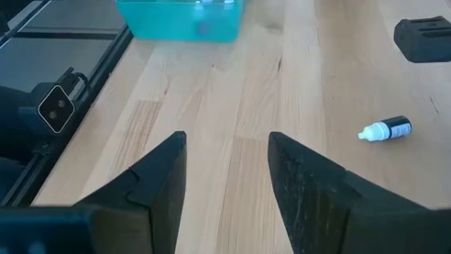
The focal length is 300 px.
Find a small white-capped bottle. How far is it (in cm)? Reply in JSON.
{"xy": [393, 127], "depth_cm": 28.6}
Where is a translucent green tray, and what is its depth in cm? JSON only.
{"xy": [161, 16], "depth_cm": 42.8}
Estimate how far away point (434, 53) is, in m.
0.23
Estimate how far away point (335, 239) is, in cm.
6.4
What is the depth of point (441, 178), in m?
0.26
